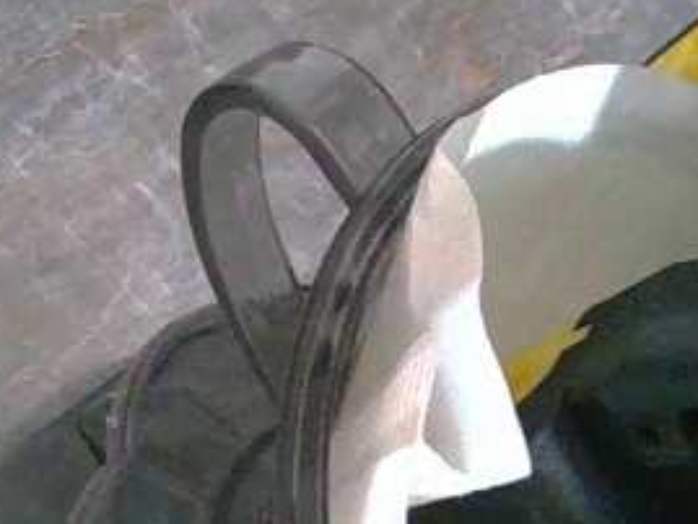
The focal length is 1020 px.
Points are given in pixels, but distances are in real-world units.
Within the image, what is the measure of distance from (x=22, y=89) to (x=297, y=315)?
16.5 centimetres

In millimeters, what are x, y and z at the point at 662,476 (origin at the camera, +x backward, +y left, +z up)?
(-106, -31, -22)

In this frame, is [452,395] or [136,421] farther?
[136,421]

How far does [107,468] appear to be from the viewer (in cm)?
15.9

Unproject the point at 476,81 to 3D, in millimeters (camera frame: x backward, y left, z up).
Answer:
(-378, -43, 63)

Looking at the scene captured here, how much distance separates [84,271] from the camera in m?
0.273

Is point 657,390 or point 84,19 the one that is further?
point 84,19

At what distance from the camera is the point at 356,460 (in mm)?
92

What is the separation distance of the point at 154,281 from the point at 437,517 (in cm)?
18.0

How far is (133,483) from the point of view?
0.155 meters

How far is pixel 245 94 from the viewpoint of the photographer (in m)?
0.124

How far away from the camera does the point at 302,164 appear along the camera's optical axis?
324 millimetres

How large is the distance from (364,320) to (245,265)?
0.047 m

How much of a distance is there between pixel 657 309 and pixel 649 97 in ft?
0.124

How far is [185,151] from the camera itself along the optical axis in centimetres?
13.4

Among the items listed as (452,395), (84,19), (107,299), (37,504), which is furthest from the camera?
(84,19)

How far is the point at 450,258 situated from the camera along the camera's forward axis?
0.309ft
